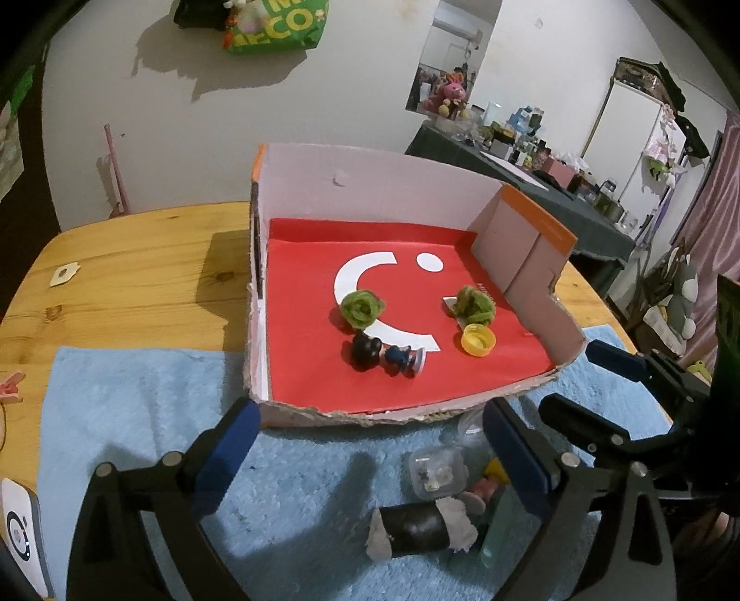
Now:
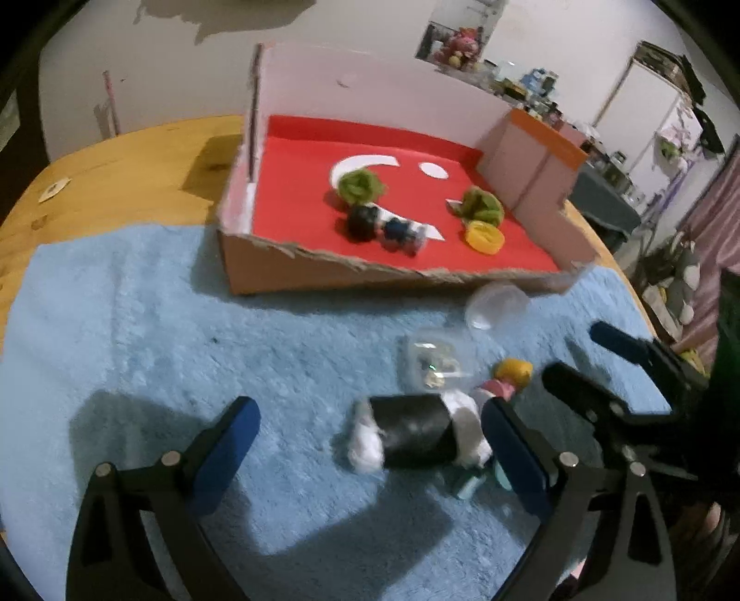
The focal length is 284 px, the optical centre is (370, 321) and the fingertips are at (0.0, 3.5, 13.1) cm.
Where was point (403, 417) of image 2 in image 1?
[406, 523]
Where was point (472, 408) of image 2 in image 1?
[461, 510]
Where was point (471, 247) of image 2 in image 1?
[466, 352]
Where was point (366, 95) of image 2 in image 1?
[361, 193]
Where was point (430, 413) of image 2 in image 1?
[427, 518]
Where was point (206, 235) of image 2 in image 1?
[227, 365]
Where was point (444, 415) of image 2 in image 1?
[438, 518]
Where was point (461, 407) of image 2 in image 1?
[451, 512]
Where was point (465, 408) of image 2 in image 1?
[453, 513]
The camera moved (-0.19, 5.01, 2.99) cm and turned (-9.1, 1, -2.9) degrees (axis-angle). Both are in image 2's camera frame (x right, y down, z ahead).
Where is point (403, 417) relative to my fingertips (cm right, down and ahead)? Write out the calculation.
In image 1: (406, 523)
Lens distortion: too large to triangulate
Depth by eye ≈ 11.1 cm
Right of the camera ≈ 1.4 cm
Down from the camera ≈ 3.9 cm
From the fingertips = (right, down, depth) - fingertips = (1.4, 3.9, 11.1) - (0.0, 3.5, 13.1) = (1.4, 0.4, -2.0) cm
Would the fingertips close on that exact spot? yes
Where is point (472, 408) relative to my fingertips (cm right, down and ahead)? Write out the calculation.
In image 1: (461, 510)
Lens distortion: too large to triangulate
Depth by eye ≈ 11.8 cm
Right of the camera ≈ 4.6 cm
Down from the camera ≈ 3.9 cm
From the fingertips = (right, down, depth) - fingertips = (4.6, 3.9, 11.8) - (0.0, 3.5, 13.1) = (4.6, 0.4, -1.3) cm
Would the fingertips close on that exact spot? maybe
